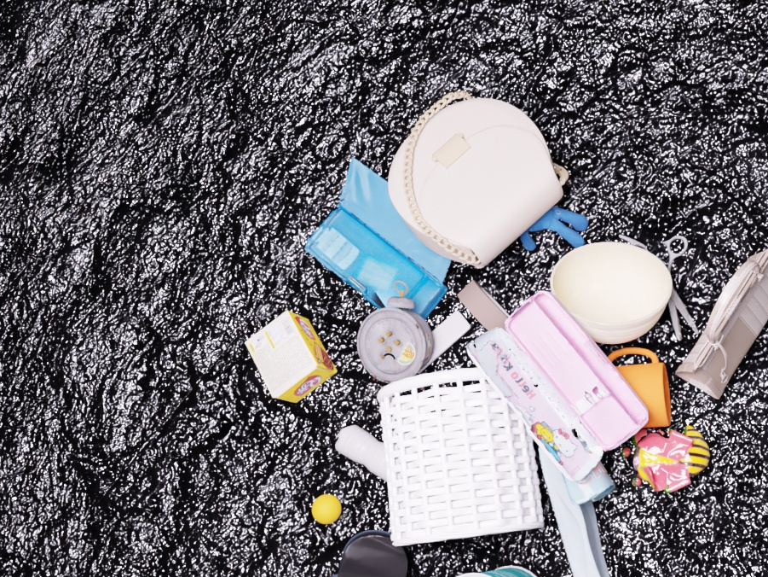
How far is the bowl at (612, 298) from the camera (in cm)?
99.7
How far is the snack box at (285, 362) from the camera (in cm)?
114.8
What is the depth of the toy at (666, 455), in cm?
95.6
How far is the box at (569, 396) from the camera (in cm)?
90.3
